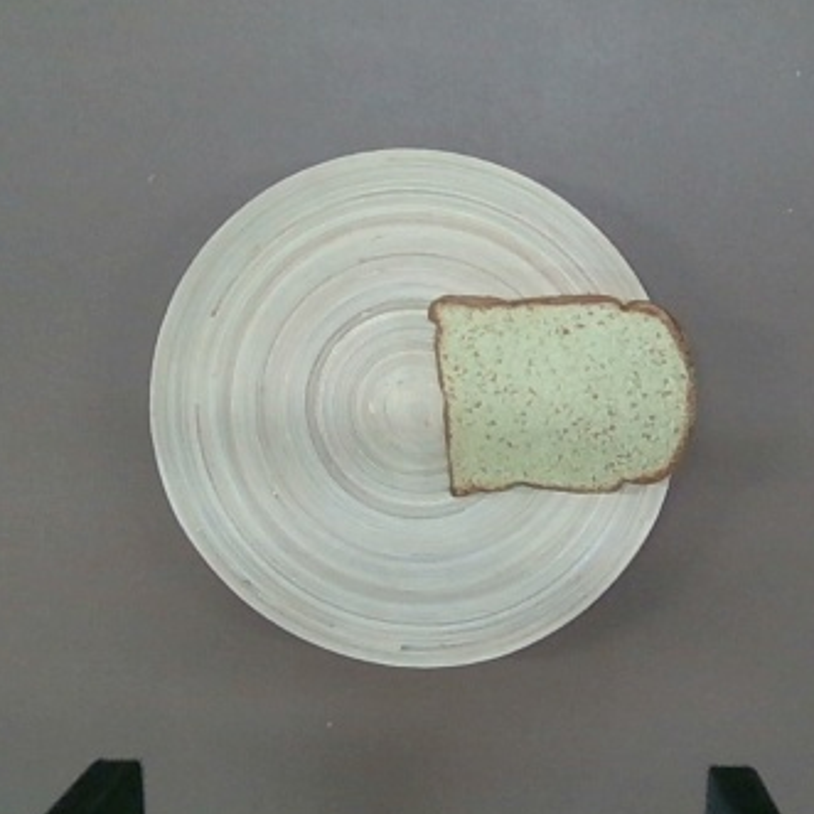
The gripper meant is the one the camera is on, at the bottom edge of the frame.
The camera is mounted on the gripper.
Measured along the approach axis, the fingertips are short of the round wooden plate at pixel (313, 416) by 40.6 centimeters.
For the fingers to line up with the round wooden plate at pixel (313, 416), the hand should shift 9.5 centimeters left.
